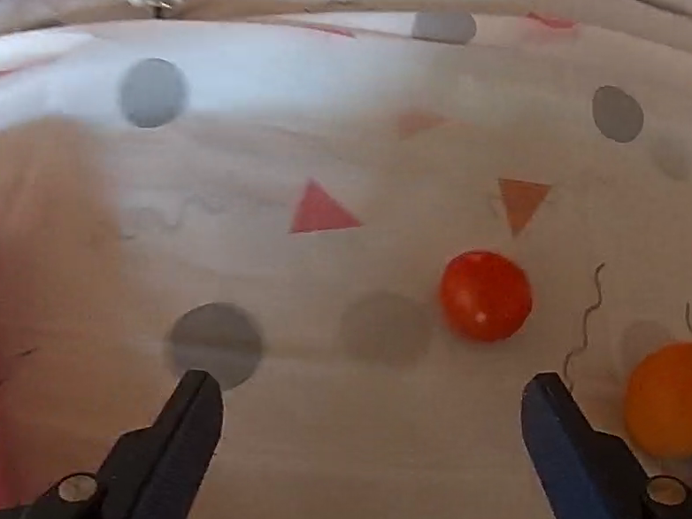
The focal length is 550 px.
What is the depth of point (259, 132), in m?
0.218
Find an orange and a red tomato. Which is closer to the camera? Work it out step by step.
Orange: pixel (679, 398), depth: about 14.4 cm
Red tomato: pixel (484, 296), depth: about 16.6 cm
Depths: 14.4 < 16.6
Answer: orange
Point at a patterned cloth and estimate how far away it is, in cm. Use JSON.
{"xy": [374, 167], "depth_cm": 21.6}
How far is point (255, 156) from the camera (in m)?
0.211
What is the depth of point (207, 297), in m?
0.172
